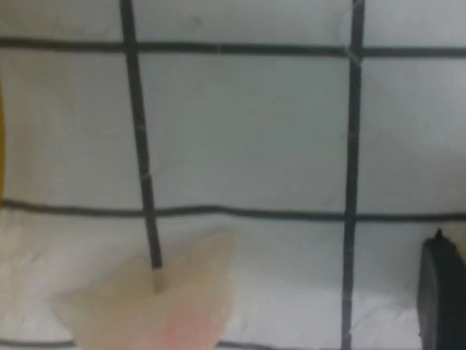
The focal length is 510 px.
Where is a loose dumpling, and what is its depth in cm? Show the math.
Position in the image: (171, 305)
Edges: (74, 290), (234, 290)
Size in the image = 234 - 74 = 160 px
Actual size ~ 4.2 cm
Depth = focal length * actual size / size in the image = 510 * 4.2 / 160 = 13.4 cm
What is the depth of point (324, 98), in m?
0.115
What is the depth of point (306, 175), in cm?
12.1
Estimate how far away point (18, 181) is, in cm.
12.5
